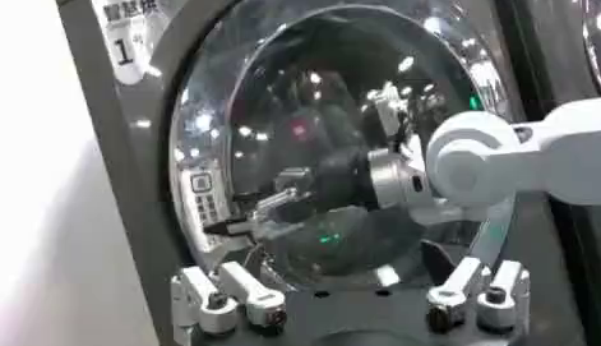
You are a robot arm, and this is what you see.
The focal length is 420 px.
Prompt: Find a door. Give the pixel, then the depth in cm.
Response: (340, 133), 62.9 centimeters

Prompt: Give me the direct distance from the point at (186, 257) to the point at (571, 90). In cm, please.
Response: 73.2

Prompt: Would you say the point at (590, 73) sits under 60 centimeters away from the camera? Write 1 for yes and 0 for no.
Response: 0

